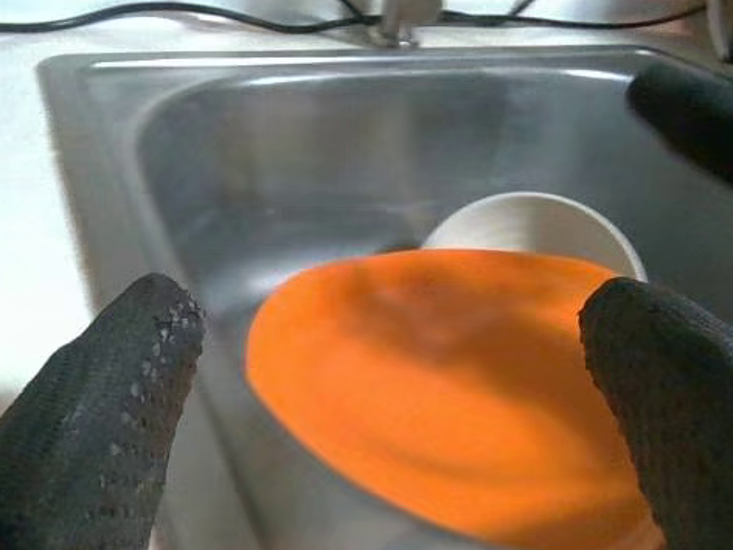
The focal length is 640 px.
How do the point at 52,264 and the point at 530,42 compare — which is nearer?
the point at 52,264

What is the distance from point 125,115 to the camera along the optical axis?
335 millimetres

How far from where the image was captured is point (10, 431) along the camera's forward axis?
6.3cm

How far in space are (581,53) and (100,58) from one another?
0.40 meters

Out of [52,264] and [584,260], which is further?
[584,260]

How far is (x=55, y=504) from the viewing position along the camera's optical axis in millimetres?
57

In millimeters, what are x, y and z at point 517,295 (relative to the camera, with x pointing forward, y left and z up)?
(393, -94, -14)

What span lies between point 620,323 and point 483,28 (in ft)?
1.75

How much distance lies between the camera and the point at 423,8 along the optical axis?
0.45 m

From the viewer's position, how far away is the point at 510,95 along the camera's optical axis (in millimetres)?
514

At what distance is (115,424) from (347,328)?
30.4 cm

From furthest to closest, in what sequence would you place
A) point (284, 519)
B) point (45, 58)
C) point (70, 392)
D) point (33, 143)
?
1. point (45, 58)
2. point (33, 143)
3. point (284, 519)
4. point (70, 392)

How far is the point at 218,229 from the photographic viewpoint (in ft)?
1.41

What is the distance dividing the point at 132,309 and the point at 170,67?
346 millimetres

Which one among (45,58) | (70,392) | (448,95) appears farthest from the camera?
(448,95)

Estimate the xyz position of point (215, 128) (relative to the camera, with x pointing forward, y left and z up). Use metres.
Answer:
(0.396, 0.097, 0.093)

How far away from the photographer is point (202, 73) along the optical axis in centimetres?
39.2

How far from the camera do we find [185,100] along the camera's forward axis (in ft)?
1.22

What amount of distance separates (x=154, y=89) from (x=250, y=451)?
272mm

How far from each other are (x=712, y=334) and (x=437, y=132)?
1.444 feet

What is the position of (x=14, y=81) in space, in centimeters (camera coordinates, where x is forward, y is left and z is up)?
(34.9, 20.2, 11.1)

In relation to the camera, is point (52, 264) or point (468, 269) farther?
point (468, 269)

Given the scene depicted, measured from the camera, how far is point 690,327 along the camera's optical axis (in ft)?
0.26
